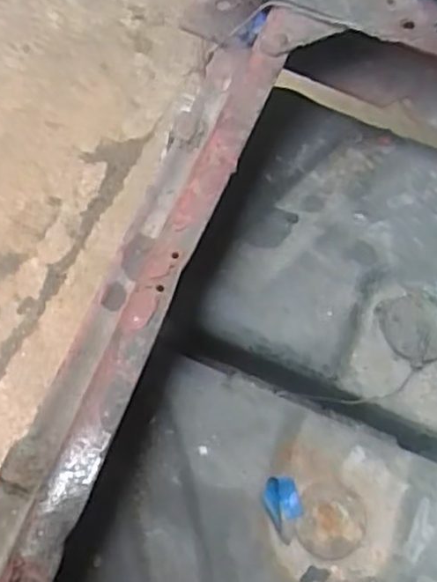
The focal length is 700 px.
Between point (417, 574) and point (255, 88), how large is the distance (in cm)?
50.8

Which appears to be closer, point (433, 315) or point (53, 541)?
point (53, 541)

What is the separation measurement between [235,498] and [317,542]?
9.3 centimetres

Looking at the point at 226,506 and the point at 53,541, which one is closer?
the point at 53,541

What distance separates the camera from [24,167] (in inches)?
56.23

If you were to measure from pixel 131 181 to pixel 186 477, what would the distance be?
83.0 cm

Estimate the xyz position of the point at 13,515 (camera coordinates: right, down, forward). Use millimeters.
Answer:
(-187, 204, 642)

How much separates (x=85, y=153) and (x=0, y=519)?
3.132 feet

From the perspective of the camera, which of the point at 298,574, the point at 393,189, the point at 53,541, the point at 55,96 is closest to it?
the point at 53,541

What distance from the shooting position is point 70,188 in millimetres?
1414

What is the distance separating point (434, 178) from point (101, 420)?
1.764ft

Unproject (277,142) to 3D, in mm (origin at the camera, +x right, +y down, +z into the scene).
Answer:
(73, -185, 863)

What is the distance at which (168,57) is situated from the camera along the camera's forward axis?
1.53 metres

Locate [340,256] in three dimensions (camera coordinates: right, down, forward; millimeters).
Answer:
(140, -40, 803)

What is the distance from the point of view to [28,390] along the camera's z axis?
1.26m

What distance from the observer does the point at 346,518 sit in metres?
0.71

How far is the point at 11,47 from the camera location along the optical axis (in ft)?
4.98

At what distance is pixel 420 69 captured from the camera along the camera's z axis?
2.586 feet

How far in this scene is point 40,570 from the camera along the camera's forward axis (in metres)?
0.55

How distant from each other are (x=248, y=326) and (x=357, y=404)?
0.492ft

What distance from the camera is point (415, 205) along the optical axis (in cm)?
86.4

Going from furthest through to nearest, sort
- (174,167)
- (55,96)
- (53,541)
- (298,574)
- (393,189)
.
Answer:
(55,96)
(393,189)
(174,167)
(298,574)
(53,541)

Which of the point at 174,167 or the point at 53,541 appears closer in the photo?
the point at 53,541
